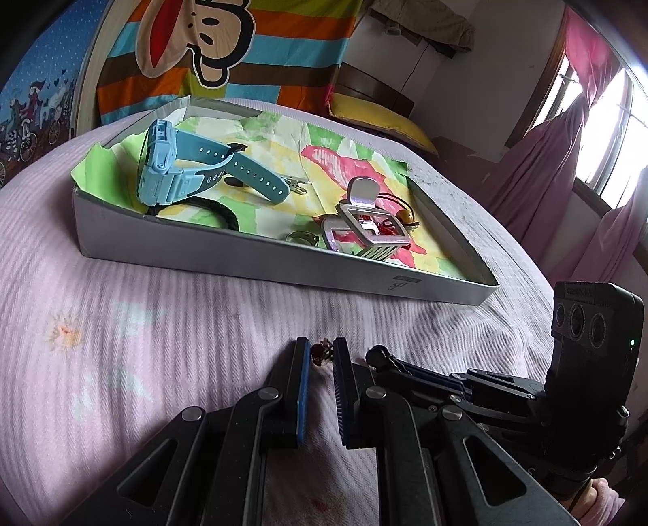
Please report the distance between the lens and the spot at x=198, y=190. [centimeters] 13.2 centimeters, roughly.
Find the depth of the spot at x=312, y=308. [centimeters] The camera is 13.2 centimeters from the spot at x=312, y=308.
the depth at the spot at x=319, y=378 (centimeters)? Looks like 10.9 centimeters.
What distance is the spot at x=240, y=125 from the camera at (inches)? Depth: 9.8 inches.
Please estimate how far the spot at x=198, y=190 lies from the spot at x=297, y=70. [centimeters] They're about 140.9 centimeters apart.
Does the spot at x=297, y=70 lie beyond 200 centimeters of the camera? No
